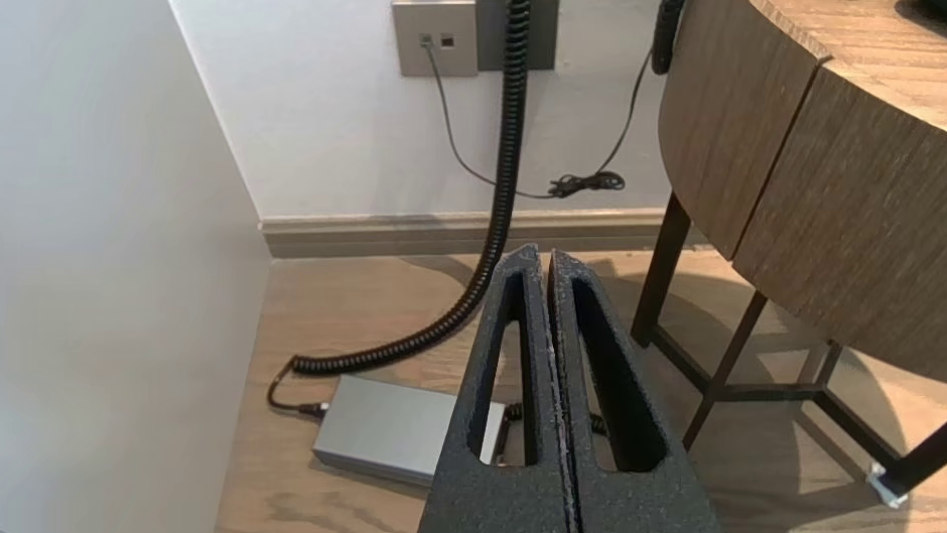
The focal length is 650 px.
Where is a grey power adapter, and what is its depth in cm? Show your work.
Position in the image: (388, 429)
Edges: (373, 474), (392, 383)
Apparent span = √((392 − 373)² + (474 − 383)²) = 93 px
Actual span ≈ 11.2 cm
Distance from the camera = focal length × actual span ÷ apparent span = 650 × 11.2 ÷ 93 = 78.3 cm
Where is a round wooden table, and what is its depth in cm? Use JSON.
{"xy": [902, 221], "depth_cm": 32.3}
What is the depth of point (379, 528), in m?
0.780
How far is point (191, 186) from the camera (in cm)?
73.0
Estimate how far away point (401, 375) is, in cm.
89.2
